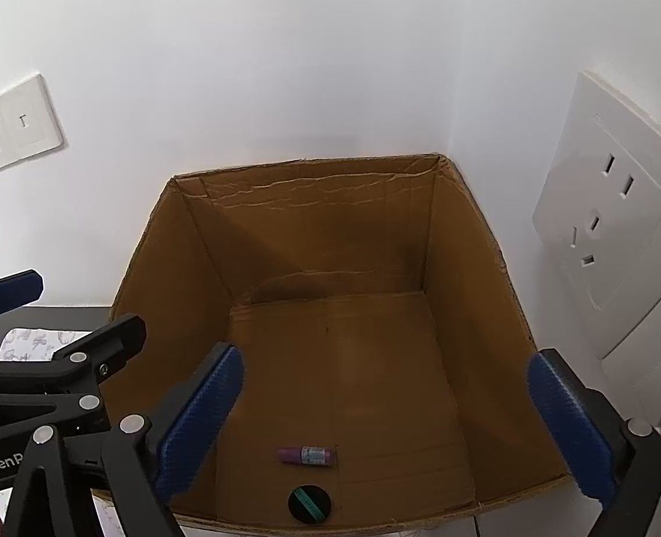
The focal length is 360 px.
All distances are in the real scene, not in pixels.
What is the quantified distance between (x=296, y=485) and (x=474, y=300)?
9.93 inches

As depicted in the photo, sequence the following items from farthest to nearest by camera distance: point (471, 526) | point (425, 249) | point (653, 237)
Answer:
1. point (425, 249)
2. point (471, 526)
3. point (653, 237)

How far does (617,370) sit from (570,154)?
91mm

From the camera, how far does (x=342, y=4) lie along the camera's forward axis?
8.54 inches

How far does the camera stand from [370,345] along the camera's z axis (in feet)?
1.37

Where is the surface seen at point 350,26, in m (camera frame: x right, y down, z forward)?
(0.009, -0.184, 0.231)

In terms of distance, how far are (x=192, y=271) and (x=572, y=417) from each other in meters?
0.36

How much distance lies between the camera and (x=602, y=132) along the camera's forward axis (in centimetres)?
9.6

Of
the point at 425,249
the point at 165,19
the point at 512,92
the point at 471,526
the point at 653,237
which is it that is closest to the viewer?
the point at 653,237

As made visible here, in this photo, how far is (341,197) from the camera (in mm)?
351

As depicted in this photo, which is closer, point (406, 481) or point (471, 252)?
point (471, 252)

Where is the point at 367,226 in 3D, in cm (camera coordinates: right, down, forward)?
(3.9, -4.5, 37.8)

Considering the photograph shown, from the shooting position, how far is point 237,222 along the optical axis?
375mm

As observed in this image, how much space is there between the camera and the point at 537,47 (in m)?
0.13

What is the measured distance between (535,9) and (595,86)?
69 mm

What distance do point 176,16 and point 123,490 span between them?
302 millimetres

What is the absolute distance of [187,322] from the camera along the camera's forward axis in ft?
1.12

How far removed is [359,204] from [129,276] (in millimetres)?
227

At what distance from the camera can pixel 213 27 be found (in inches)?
8.95

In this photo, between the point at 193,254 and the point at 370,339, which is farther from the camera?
the point at 370,339

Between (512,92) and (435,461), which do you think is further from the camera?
(435,461)

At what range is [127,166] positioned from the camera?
32.3cm

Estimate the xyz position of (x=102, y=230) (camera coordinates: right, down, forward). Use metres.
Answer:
(-0.291, -0.042, 0.389)
